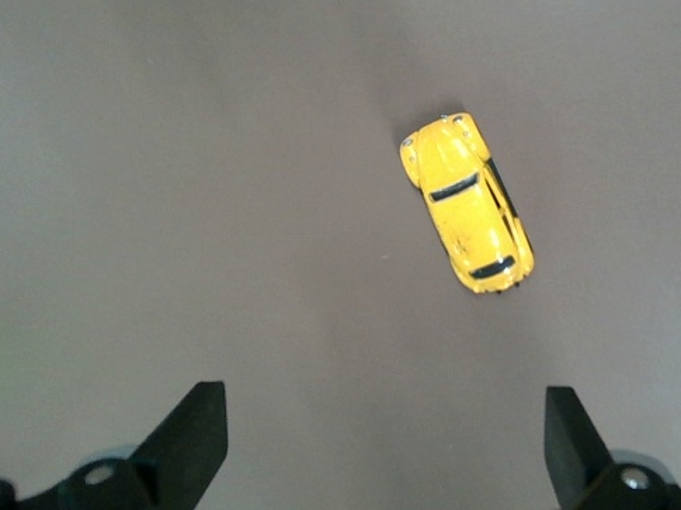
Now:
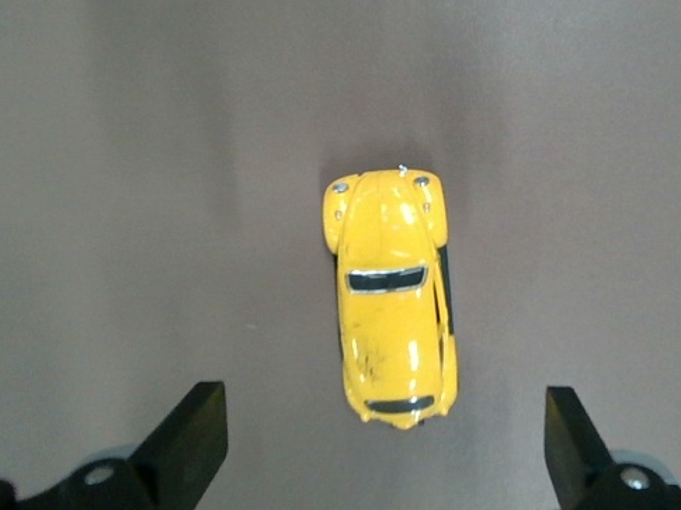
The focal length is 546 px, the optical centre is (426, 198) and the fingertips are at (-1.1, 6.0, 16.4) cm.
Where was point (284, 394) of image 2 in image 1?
[419, 293]
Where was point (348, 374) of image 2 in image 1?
[453, 260]
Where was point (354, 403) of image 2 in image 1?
[463, 279]
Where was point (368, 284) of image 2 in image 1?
[444, 195]
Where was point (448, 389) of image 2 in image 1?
[523, 251]
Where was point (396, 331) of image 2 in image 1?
[471, 218]
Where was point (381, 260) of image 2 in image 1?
[448, 178]
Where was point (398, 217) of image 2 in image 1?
[450, 147]
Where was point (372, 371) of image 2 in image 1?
[464, 248]
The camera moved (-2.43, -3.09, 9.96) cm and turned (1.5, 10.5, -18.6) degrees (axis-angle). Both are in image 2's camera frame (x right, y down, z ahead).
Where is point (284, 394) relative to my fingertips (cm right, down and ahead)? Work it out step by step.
Match in image 1: (419, 293)
Lens distortion: small
With the camera's turn undone = (419, 293) rotated by (-1.5, -10.5, 18.6) degrees = (286, 286)
Shift in y = 286 - 394 = -108 px
Pixels from centre = 286 - 198 = 88 px
Depth = (focal length × move down - pixels from centre × move ahead) / shift = (546 × (-3.09) - 88 × 9.96) / (-108) = (-1687.14 - 876.48) / (-108) = -2563.62 / (-108) = 23.7 cm
Right of the camera = (x - centre x) × depth / focal length = (284 - 426) × 23.7 / 546 = -6.2 cm
Down from the camera = (y - centre y) × depth / focal length = (394 - 198) × 23.7 / 546 = 8.5 cm
From the fingertips = (right, down, depth) - fingertips = (-6.2, 8.5, 23.7) - (-1.1, 6.0, 16.4) = (-5.1, 2.5, 7.3) cm
Would the fingertips close on that exact spot? no
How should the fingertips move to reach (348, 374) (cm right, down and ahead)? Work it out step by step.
Match in image 1: (453, 260)
Lens distortion: small
With the camera's turn undone = (453, 260) rotated by (-1.5, -10.5, 18.6) degrees = (330, 264)
Shift in y = 264 - 374 = -110 px
Pixels from centre = 264 - 198 = 66 px
Depth = (focal length × move down - pixels from centre × move ahead) / shift = (546 × (-3.09) - 66 × 9.96) / (-110) = (-1687.14 - 657.36) / (-110) = -2344.5 / (-110) = 21.3 cm
Right of the camera = (x - centre x) × depth / focal length = (348 - 426) × 21.3 / 546 = -3.0 cm
Down from the camera = (y - centre y) × depth / focal length = (374 - 198) × 21.3 / 546 = 6.9 cm
From the fingertips = (right, down, depth) - fingertips = (-3.0, 6.9, 21.3) - (-1.1, 6.0, 16.4) = (-1.9, 0.9, 4.9) cm
Would the fingertips close on that exact spot? no
